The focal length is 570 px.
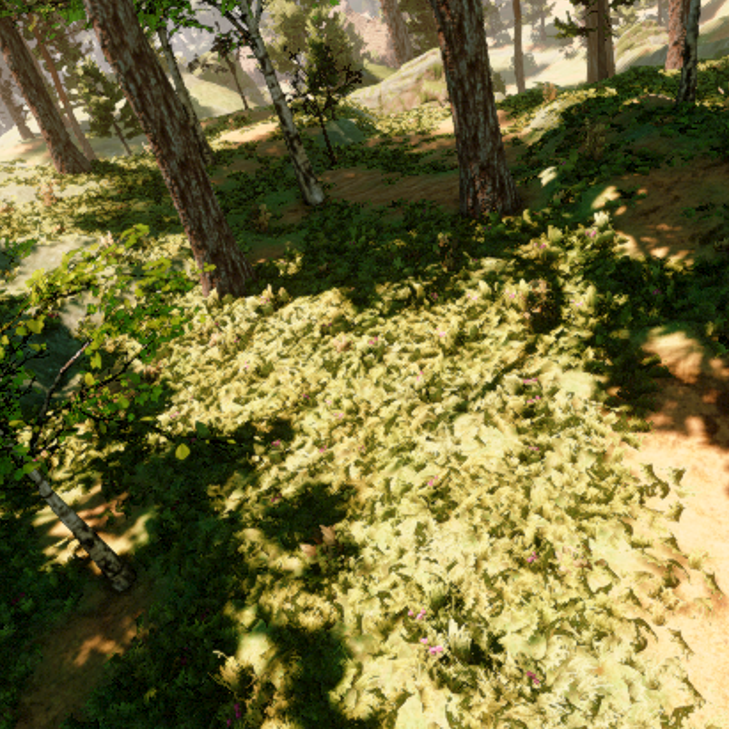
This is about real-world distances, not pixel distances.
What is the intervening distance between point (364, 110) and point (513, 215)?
19.5 metres

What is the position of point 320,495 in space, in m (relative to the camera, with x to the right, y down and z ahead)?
(-0.63, 1.75, 7.92)

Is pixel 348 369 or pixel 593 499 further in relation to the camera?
pixel 348 369

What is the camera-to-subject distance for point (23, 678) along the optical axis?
671cm

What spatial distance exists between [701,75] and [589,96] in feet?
33.6

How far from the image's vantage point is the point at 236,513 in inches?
314

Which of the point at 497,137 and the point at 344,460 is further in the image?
the point at 497,137

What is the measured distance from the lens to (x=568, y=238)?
1117 cm

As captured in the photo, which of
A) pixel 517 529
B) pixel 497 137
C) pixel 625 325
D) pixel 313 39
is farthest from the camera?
pixel 313 39

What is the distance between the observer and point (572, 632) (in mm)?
5806

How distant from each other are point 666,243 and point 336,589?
818cm

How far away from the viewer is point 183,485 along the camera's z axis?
873 centimetres

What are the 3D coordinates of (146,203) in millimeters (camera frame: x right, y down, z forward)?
(-7226, -5366, 17863)

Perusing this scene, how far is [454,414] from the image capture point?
8528mm

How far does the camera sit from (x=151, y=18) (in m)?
12.2

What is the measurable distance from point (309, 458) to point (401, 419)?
1489 millimetres

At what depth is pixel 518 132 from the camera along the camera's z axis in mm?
18744

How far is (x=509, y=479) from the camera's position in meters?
7.29

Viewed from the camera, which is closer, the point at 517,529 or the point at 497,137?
the point at 517,529

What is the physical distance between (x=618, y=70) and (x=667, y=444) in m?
56.8

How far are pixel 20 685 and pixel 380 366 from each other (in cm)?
647

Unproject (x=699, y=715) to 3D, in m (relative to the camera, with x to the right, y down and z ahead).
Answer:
(2.69, 2.81, 5.08)

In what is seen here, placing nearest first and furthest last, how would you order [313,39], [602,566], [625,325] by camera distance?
[602,566], [625,325], [313,39]
